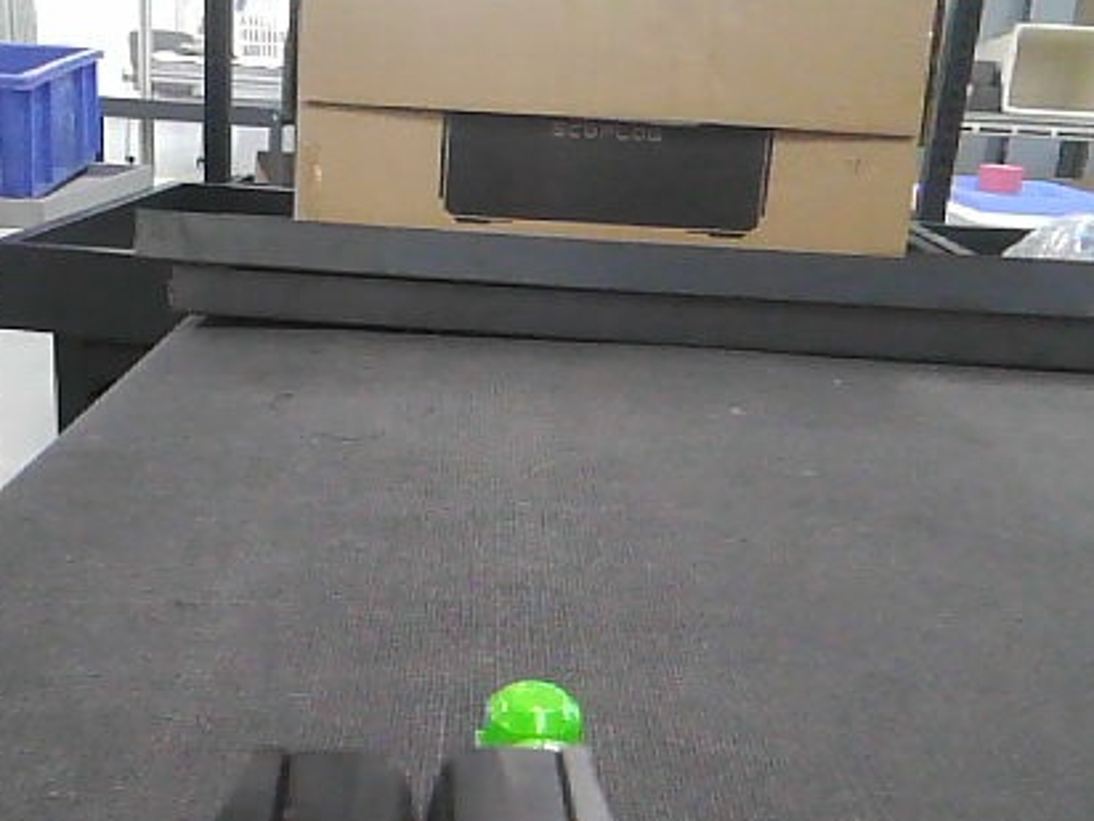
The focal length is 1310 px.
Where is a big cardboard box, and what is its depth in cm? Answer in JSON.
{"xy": [712, 94], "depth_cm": 97.3}
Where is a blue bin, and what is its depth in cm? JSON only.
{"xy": [6, 115], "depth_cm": 155.4}
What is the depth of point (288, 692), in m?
0.473
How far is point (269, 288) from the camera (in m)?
1.003
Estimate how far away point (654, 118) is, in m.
0.981
